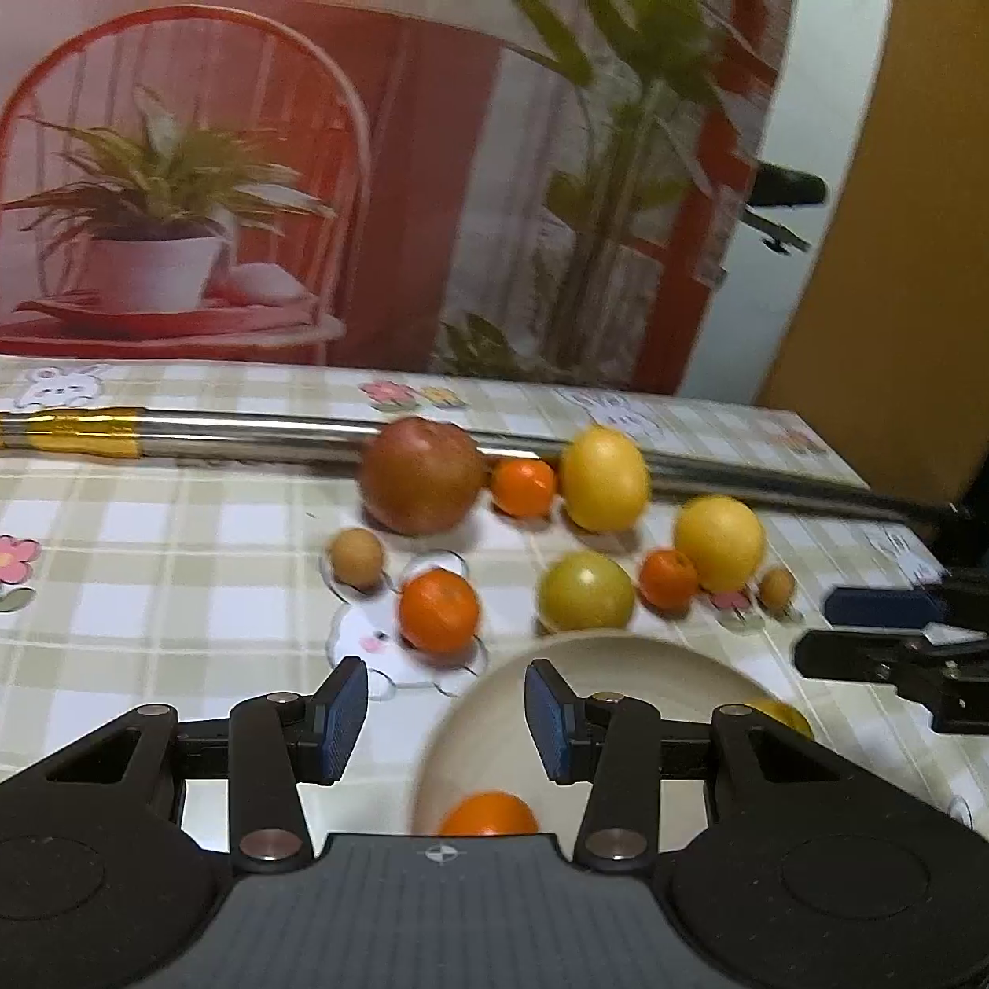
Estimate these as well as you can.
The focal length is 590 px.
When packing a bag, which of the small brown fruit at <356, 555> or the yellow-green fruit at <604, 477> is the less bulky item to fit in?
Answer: the small brown fruit
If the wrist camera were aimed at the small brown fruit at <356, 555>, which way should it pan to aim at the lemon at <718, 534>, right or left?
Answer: right
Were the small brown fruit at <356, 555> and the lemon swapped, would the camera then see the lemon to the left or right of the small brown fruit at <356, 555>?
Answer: left
